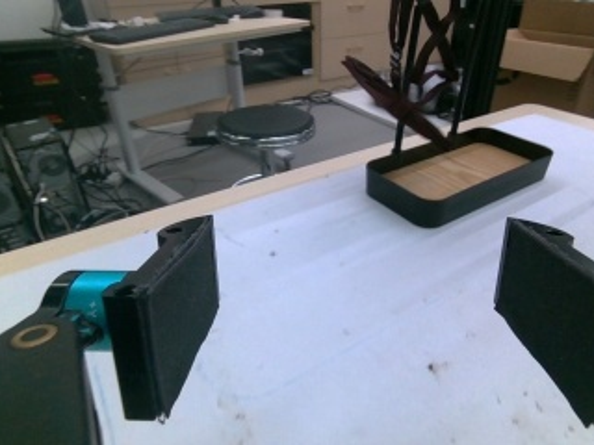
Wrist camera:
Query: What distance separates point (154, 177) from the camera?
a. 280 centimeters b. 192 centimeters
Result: b
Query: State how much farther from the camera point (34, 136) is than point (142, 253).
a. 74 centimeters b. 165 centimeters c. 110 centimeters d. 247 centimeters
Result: c
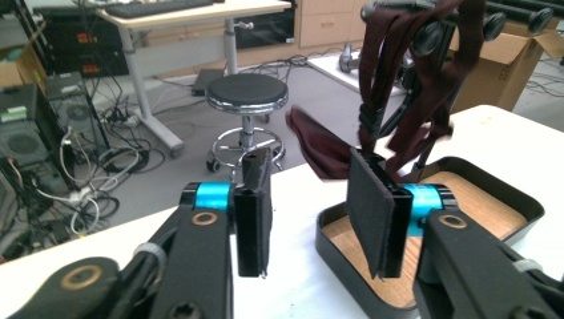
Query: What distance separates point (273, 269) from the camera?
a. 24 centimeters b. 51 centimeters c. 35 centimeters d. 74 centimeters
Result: a
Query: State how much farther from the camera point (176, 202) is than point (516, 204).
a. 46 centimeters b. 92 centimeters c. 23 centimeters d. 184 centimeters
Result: b
